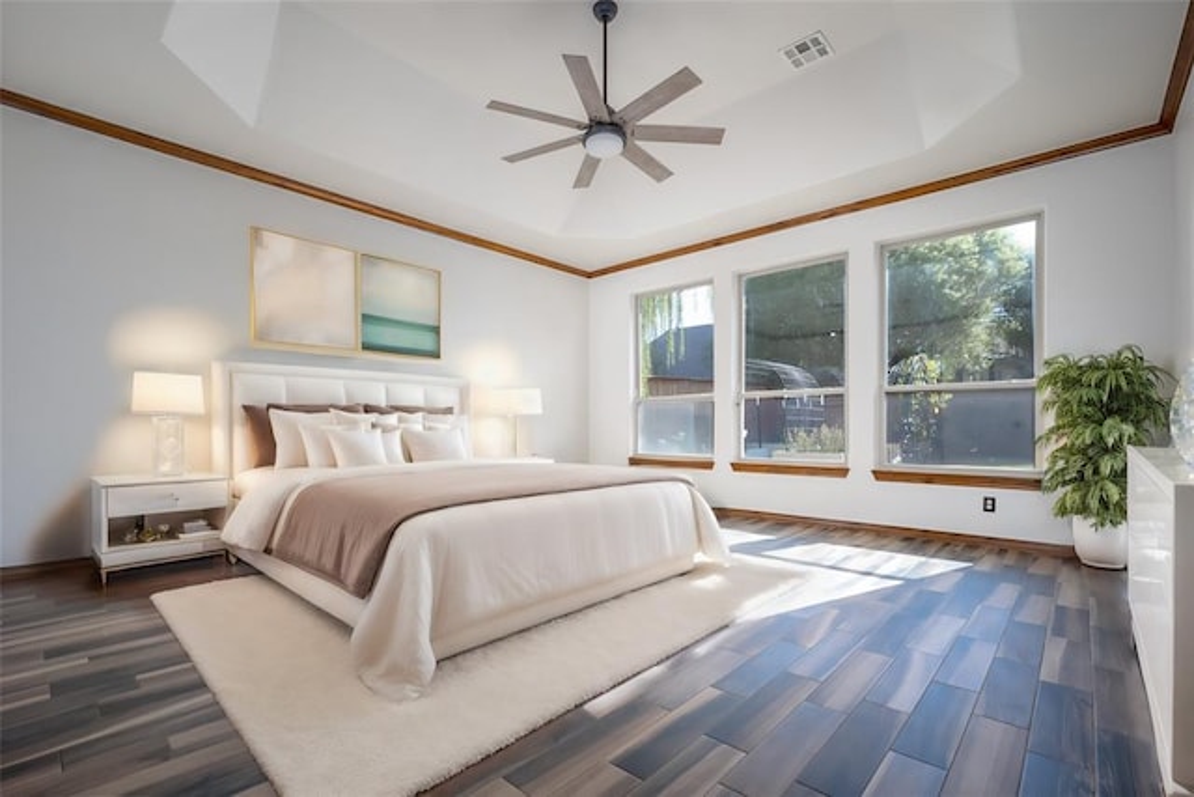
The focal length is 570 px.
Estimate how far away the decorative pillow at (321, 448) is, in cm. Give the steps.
Edge pixels: (318, 424), (318, 468)
True span ≈ 28.7 cm
Apparent span = 468 − 424 = 44 px
Distance from the camera = focal length × true span / apparent span = 570 × 28.7 / 44 = 371.8 cm
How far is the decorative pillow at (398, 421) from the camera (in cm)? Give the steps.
Edge pixels: (373, 421), (424, 420)
True span ≈ 38.3 cm
Apparent span = √((424 − 373)² + (421 − 420)²) = 51 px
Distance from the camera = focal length × true span / apparent span = 570 × 38.3 / 51 = 428.1 cm
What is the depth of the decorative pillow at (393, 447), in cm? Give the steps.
Edge pixels: (388, 427), (395, 464)
True span ≈ 26.2 cm
Apparent span = √((395 − 388)² + (464 − 427)²) = 38 px
Distance from the camera = focal length × true span / apparent span = 570 × 26.2 / 38 = 393.0 cm
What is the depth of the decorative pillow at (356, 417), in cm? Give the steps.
Edge pixels: (330, 414), (375, 420)
True span ≈ 32.1 cm
Apparent span = √((375 − 330)² + (420 − 414)²) = 45 px
Distance from the camera = focal length × true span / apparent span = 570 × 32.1 / 45 = 406.6 cm
